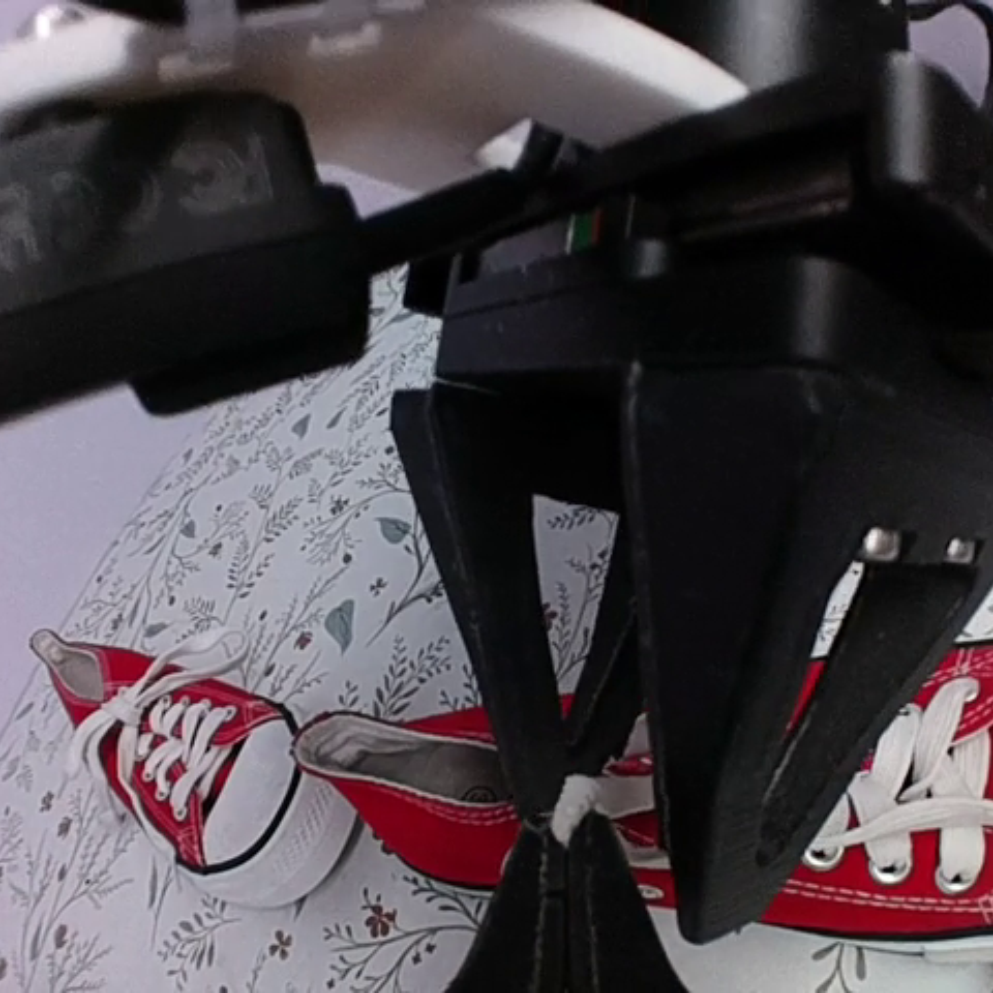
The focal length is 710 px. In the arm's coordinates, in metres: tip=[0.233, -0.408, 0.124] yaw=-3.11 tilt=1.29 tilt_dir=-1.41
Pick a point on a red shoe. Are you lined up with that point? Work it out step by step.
Red shoe: pixel (187, 749)
Spot straight below the gripper: (567, 843)
Offset right in the picture ≈ -0.209 m
Offset up in the picture ≈ 0.077 m
Picture right, in the arm's axes = (cos(yaw), sin(yaw)) = (cos(-3.11), sin(-3.11)) = (-1.000, -0.032)
Picture up, in the arm's axes = (-sin(yaw), cos(yaw)) = (0.032, -1.000)
Move = offset right · picture right + offset up · picture up = -0.209 · (-1.000, -0.032) + 0.077 · (0.032, -1.000) = (0.211, -0.070) m
Target = tip + move = (0.233, -0.408) + (0.211, -0.070) = (0.444, -0.478) m
Distance to move = √(0.211² + (-0.070)²) = 0.222 m
Lined up (within 0.02 m)? 0.222 ≥ 0.02, so no
